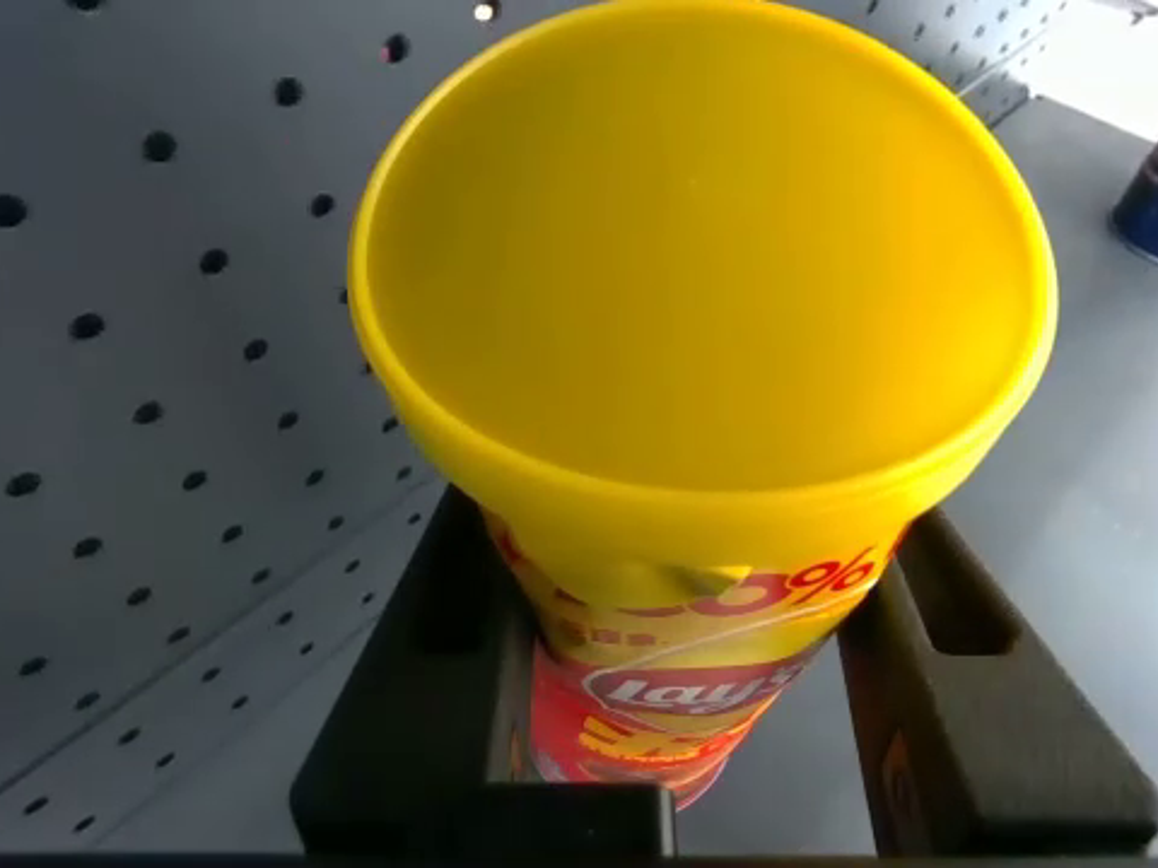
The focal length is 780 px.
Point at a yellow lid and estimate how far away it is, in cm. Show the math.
Location: (700, 261)
Opposite edges: (353, 282), (1053, 282)
Apparent span = 1053 - 353 = 700 px
Physical span ≈ 5.8 cm
Distance = focal length × physical span / apparent span = 780 × 5.8 / 700 = 6.5 cm
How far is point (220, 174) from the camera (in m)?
0.16
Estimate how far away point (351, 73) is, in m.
0.17
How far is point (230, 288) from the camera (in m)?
0.18
